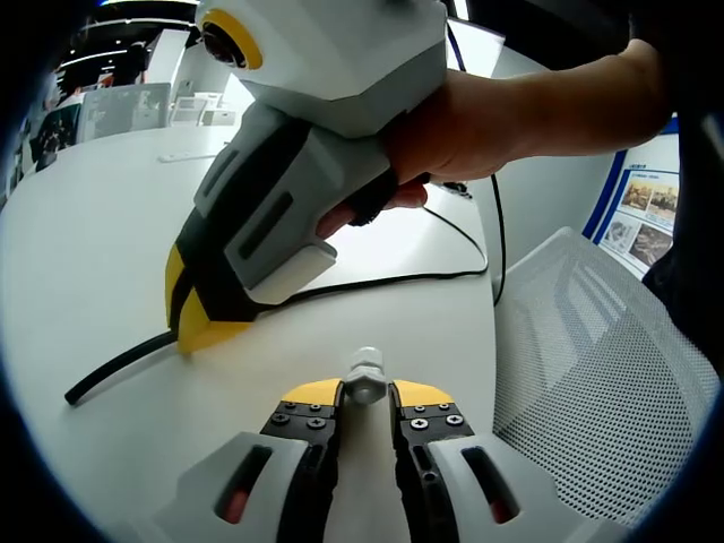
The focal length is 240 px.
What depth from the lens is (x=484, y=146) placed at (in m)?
0.077

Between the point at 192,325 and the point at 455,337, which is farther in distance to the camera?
the point at 455,337

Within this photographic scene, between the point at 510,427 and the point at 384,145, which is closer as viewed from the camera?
the point at 384,145

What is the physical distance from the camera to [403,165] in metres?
0.074

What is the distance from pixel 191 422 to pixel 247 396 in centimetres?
3.4

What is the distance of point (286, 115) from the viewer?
0.220 feet

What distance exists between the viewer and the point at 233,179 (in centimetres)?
7.4

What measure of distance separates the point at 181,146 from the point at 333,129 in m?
0.615

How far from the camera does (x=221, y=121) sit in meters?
2.437

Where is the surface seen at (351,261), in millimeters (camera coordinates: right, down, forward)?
(-15, -12, 240)

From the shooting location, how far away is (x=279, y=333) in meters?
0.139

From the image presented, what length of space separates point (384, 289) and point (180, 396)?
184 millimetres

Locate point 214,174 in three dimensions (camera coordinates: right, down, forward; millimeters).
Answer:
(-65, -43, 82)

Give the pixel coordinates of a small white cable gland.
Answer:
(365, 372)

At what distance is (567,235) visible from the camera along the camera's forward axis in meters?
0.278

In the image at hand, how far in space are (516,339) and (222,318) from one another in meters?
0.293

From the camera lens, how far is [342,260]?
235mm

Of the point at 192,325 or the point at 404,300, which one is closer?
the point at 192,325
